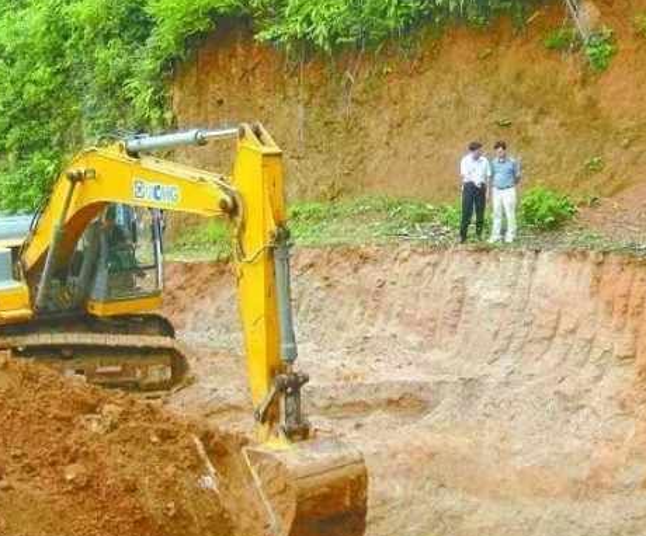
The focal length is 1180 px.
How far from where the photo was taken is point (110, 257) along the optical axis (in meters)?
11.4

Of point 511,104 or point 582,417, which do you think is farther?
point 511,104

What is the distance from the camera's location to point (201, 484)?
7.92 meters

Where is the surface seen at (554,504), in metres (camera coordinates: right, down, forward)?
(1.88, 1.93, 9.67)

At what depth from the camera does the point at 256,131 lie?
7.45 metres

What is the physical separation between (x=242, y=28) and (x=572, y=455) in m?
10.7

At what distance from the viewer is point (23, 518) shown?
6868 millimetres

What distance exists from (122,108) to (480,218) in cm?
834

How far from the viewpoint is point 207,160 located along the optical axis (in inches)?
749

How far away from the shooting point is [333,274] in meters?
15.1

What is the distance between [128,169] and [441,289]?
17.9 feet

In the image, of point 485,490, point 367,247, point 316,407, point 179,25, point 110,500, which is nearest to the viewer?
point 110,500

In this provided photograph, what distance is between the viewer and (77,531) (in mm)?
6947

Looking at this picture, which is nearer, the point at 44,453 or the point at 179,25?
the point at 44,453

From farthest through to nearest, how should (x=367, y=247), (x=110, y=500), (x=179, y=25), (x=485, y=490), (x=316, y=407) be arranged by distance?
1. (x=179, y=25)
2. (x=367, y=247)
3. (x=316, y=407)
4. (x=485, y=490)
5. (x=110, y=500)

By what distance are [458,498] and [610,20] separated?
27.7ft

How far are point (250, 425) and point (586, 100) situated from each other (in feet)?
23.5

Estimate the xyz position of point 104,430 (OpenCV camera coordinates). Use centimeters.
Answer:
(-154, 114, 828)

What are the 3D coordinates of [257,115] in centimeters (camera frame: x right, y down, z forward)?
(-105, -244, 1880)

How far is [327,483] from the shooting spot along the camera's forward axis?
6.69 m

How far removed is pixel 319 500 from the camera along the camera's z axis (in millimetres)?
6662

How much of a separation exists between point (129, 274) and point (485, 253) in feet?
14.5

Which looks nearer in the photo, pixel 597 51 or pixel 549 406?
pixel 549 406
